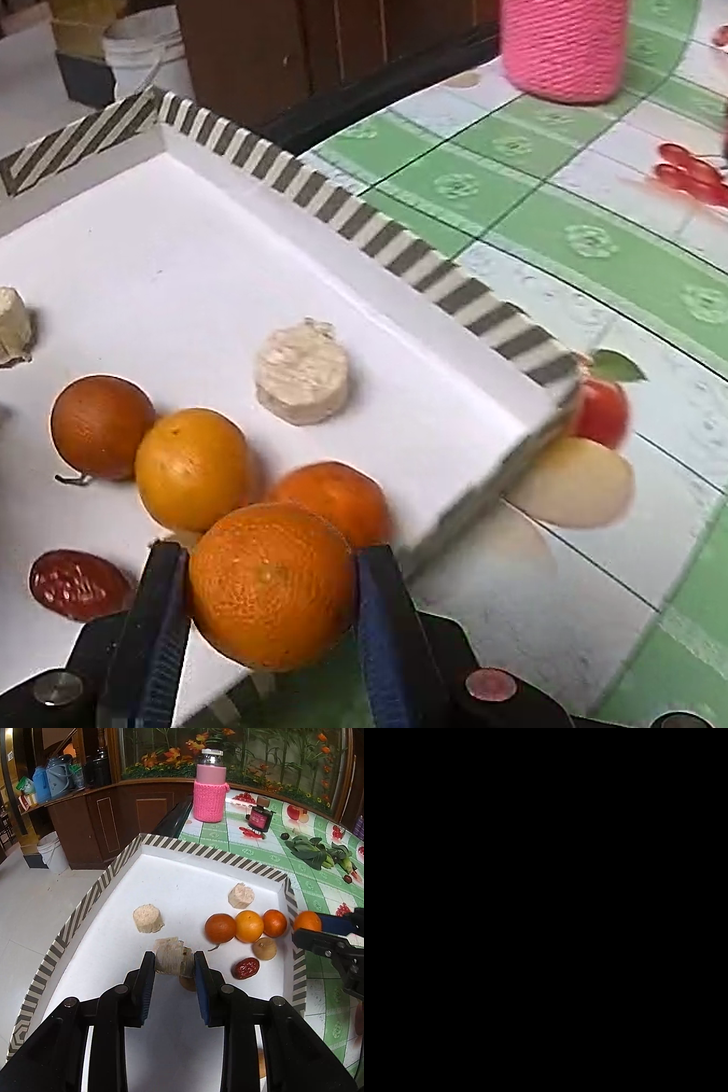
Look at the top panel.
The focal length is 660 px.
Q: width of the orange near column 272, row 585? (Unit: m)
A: 0.027 m
